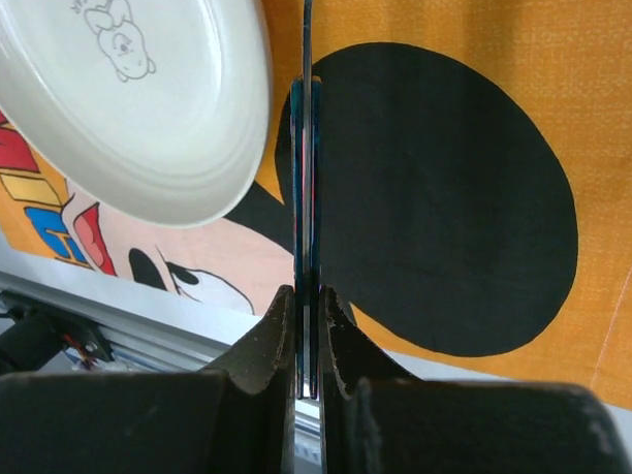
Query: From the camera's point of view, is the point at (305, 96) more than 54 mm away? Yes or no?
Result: Yes
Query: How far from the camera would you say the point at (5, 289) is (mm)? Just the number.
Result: 539
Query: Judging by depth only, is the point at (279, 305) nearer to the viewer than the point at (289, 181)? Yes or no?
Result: Yes
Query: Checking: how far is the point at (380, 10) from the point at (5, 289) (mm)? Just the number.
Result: 611
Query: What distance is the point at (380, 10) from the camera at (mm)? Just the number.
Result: 140
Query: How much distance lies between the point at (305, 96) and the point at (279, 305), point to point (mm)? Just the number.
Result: 61
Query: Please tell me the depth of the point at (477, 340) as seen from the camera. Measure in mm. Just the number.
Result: 212
